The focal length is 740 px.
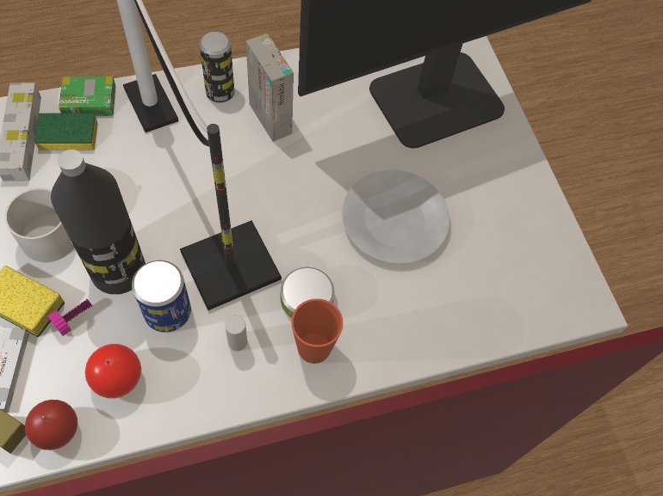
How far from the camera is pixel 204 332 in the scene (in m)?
1.16

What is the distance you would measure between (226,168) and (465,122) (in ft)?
1.47

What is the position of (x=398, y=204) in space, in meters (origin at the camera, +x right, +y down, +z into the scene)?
(0.116, -0.076, 1.283)

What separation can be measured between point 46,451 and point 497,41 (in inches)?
87.13

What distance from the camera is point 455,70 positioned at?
1.43 meters

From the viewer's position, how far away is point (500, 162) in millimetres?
1343

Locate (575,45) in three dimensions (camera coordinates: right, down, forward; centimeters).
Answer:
(90.3, -75.1, 273.6)

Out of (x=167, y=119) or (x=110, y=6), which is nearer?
(x=167, y=119)

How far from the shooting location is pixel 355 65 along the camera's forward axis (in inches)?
46.93

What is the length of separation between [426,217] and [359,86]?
1.007ft

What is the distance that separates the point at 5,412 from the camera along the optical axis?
40.96 inches

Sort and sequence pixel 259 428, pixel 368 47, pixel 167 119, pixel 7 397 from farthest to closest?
pixel 259 428, pixel 167 119, pixel 368 47, pixel 7 397

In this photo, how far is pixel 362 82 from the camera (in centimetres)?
141.0

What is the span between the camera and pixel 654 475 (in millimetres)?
2008

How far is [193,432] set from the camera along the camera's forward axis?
1081 mm

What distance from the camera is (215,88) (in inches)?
52.17

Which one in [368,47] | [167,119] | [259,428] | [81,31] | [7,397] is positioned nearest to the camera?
[7,397]

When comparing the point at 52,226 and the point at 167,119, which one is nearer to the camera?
the point at 52,226

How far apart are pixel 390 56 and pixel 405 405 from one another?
22.36 inches

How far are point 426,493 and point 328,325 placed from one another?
1.00m

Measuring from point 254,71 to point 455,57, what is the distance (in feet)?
1.18

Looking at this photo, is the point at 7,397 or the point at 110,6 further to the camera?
the point at 110,6

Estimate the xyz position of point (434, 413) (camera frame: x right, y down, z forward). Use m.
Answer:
(0.151, 0.244, 1.086)
